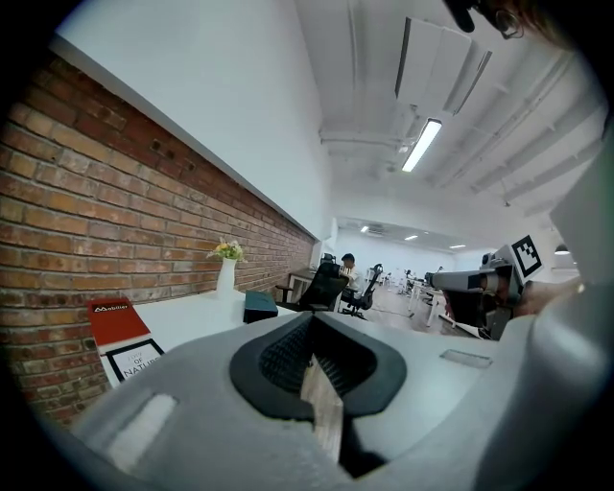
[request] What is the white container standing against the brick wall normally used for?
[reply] It is a vase, used for holding flowers.
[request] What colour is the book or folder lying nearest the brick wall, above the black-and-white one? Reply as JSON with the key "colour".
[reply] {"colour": "red"}
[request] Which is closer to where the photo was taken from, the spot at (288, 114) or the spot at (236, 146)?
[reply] The spot at (236, 146)
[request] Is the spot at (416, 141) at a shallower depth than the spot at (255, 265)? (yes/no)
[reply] No
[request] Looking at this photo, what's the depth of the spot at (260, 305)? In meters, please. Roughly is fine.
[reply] 0.6 m
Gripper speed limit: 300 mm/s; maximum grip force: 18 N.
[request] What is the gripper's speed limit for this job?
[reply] 300 mm/s
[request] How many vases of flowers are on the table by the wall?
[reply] Just one
